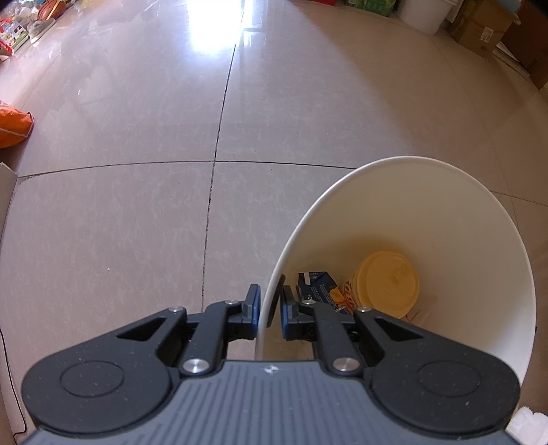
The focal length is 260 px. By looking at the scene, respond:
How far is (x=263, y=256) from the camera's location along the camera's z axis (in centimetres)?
40.3

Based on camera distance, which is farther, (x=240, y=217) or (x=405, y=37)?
(x=405, y=37)

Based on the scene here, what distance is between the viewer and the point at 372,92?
551mm

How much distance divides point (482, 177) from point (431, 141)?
0.628ft

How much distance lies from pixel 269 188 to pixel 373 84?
16.90 inches

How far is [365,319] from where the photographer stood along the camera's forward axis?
0.089 meters

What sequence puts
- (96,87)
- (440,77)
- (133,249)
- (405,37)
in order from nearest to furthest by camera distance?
(133,249) < (96,87) < (440,77) < (405,37)

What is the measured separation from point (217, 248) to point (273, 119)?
279 millimetres

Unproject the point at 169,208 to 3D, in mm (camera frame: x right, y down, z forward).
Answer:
(-179, -36, 407)

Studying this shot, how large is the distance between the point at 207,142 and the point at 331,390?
0.471m

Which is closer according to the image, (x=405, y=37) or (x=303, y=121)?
(x=303, y=121)

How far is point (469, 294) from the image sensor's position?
0.678ft

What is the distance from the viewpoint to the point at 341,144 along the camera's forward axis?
48.5 centimetres

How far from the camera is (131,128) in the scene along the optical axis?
0.446 m

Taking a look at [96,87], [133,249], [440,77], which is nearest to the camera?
[133,249]

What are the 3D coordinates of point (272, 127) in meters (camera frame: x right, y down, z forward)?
(-0.008, -0.200, 0.479)

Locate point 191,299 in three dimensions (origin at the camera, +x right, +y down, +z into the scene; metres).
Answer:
(-0.129, 0.106, 0.369)

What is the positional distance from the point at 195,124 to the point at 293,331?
471 mm

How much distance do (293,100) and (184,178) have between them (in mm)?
285

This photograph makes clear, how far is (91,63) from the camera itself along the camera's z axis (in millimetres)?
507

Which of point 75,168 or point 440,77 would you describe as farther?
point 440,77

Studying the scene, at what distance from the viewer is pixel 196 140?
45.2cm

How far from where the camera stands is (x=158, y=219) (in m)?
0.400
